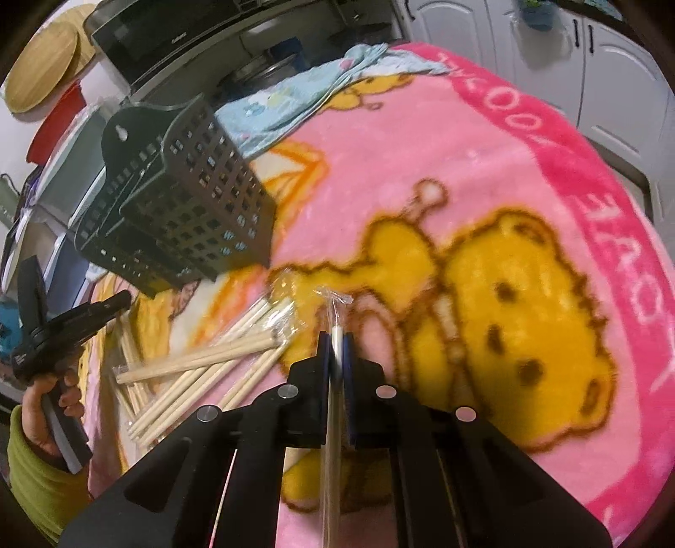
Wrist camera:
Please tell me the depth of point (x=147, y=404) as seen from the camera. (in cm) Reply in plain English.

It's 17.1cm away.

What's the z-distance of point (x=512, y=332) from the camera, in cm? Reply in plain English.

The camera is 11.1cm from point (x=512, y=332).

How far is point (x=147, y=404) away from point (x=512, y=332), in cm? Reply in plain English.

28.7cm or so.

